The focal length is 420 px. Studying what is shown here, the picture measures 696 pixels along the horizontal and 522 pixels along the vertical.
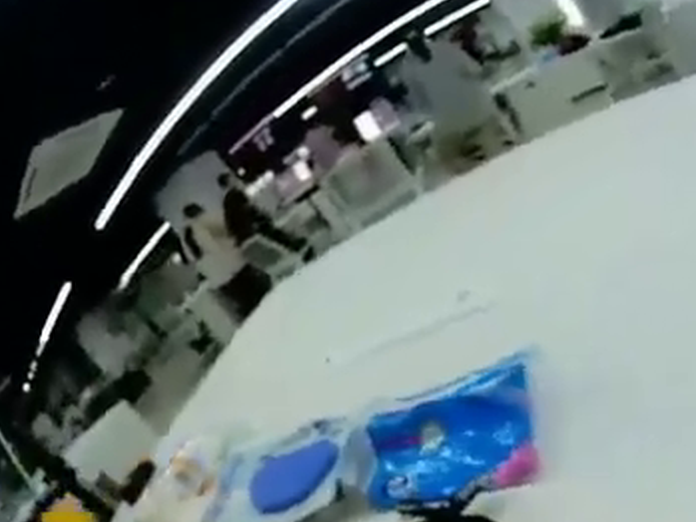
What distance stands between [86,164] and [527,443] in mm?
3873

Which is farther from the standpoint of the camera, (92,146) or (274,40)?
(274,40)

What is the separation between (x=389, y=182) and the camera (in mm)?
2561

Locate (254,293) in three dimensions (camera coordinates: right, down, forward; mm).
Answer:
(-820, 270, 3638)

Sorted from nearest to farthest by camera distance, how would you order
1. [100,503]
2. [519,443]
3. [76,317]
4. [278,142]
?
[519,443]
[100,503]
[278,142]
[76,317]

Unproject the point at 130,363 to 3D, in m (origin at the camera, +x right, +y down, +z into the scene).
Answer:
(-2.784, 1.156, 4.743)

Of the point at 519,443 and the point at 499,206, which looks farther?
the point at 499,206

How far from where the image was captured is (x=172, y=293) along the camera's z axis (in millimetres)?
5038

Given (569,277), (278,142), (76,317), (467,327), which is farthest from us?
(76,317)

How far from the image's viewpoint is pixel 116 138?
3.828m

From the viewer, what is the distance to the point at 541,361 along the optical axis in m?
0.278

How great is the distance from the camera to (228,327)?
434.3 cm

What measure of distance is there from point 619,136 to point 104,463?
2.288 metres

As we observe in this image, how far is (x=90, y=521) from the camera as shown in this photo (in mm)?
246

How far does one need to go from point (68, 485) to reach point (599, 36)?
12.608 ft

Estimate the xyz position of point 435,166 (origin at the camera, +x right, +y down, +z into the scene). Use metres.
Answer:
(0.606, -0.692, 2.928)

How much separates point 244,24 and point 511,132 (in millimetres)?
2607

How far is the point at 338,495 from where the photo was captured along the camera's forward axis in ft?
0.852

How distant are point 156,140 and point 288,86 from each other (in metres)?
1.819

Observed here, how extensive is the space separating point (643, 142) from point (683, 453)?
20.13 inches

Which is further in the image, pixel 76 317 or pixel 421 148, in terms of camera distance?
pixel 76 317

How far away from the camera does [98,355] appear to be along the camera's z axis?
4.561 metres

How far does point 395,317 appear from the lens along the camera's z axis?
51.2 cm
